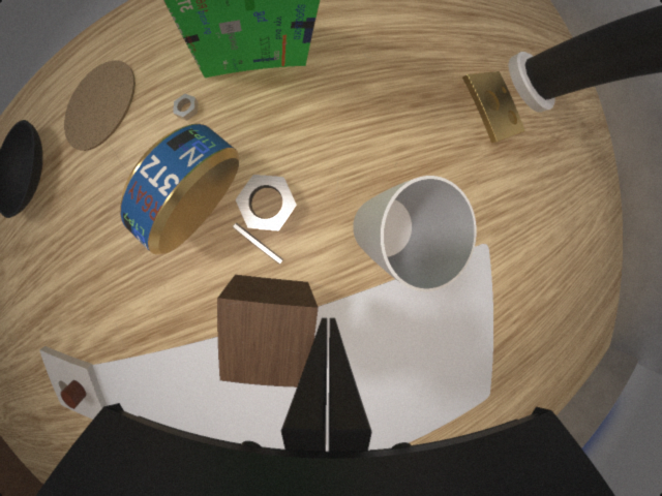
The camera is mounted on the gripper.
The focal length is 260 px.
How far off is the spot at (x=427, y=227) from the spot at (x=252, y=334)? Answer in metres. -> 0.15 meters.
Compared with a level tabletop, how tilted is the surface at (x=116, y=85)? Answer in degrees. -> 0°.
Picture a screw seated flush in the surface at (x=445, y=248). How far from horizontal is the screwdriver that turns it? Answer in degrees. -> 5°.
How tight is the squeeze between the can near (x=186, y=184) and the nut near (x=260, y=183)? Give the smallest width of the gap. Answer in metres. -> 0.01 meters.
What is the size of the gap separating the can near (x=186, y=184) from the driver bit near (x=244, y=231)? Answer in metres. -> 0.02 meters.
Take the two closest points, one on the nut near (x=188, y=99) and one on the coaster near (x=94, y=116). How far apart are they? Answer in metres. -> 0.05 meters.
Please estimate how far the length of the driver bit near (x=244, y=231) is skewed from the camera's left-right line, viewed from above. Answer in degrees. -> 39°.
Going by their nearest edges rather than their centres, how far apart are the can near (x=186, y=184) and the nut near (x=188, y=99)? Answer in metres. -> 0.04 meters.
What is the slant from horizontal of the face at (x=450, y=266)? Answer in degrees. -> 87°.
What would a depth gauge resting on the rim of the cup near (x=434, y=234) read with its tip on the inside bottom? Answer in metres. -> 0.07 meters.
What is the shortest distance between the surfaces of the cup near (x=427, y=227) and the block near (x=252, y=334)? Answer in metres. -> 0.05 meters.
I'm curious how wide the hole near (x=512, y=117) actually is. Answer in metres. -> 0.02 meters.
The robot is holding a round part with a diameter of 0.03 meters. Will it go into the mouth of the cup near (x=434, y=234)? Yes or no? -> Yes.
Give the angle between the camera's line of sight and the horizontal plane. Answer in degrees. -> 77°.
